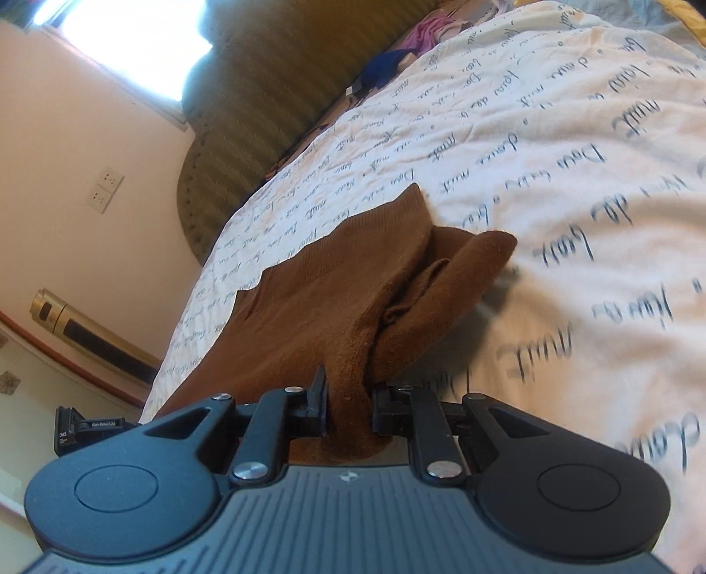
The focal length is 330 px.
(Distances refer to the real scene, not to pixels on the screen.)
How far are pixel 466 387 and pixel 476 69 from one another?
0.433 metres

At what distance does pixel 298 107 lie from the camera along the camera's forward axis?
3.819 feet

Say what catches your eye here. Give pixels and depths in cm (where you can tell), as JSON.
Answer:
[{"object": "cloth", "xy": [336, 292]}, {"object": "sheet", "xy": [552, 177], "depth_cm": 18.9}, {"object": "green headboard", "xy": [274, 88], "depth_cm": 109.9}, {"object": "gold tube", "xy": [84, 327], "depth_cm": 90.4}]

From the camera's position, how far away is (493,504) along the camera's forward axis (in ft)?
0.146

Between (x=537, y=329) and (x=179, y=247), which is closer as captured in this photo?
(x=537, y=329)

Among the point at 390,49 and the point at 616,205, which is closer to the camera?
the point at 616,205

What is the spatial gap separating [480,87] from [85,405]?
1.679m

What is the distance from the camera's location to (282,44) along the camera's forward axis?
1043 millimetres

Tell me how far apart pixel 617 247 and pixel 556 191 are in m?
0.067

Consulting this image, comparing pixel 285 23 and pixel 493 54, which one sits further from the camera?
pixel 285 23

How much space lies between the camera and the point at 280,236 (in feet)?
1.855

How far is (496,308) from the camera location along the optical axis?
0.183m

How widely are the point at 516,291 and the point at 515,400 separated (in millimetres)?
66

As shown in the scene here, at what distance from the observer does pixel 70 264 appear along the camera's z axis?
0.975 metres

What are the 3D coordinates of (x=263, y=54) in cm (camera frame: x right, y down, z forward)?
(-34.9, -97.6, 103.1)

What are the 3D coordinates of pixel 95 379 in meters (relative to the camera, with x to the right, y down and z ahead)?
(-1.139, 0.364, 1.112)

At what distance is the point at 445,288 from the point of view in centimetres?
14.2

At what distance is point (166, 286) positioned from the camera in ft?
3.885
